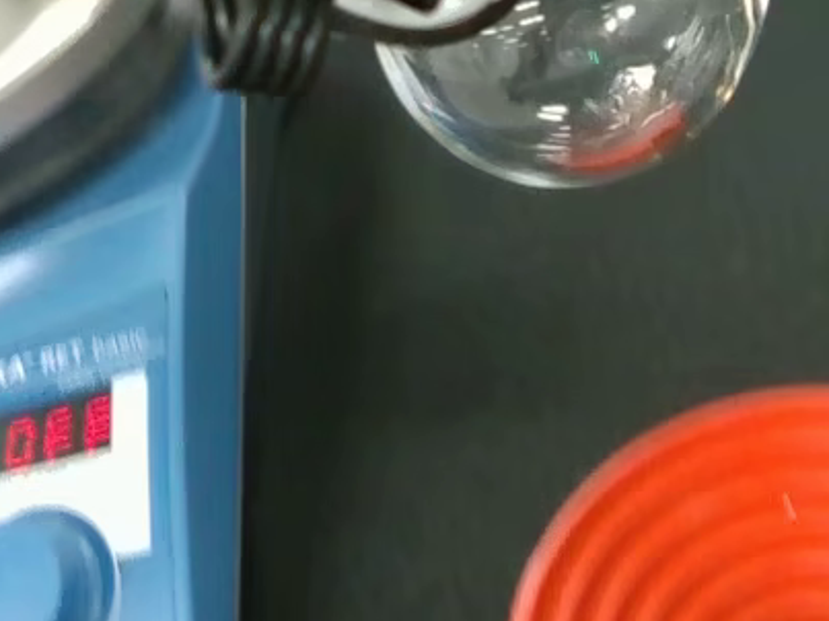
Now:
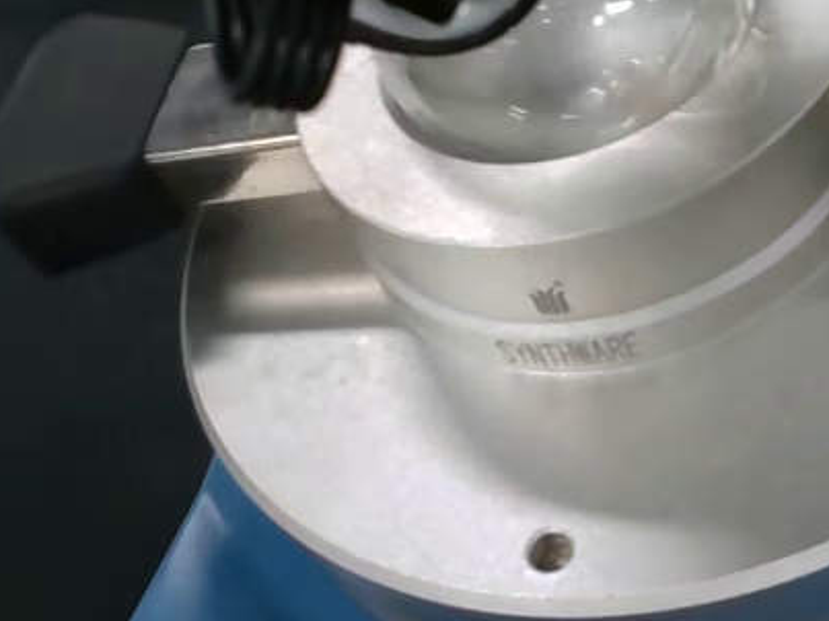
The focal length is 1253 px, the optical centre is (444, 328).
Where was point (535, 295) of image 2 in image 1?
out of view
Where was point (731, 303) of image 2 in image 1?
out of view
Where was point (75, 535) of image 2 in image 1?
out of view
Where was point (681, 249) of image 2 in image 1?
out of view
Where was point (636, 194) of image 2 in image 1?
out of view
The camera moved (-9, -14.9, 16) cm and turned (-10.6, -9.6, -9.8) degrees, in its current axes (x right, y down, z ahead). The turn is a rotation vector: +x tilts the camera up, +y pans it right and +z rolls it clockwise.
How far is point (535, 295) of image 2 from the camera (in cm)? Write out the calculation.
Same point in image 1: out of view, so can't triangulate
Estimated depth ≈ 15.6 cm
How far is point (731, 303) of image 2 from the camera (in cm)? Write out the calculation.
Same point in image 1: out of view, so can't triangulate
Estimated depth ≈ 15.8 cm
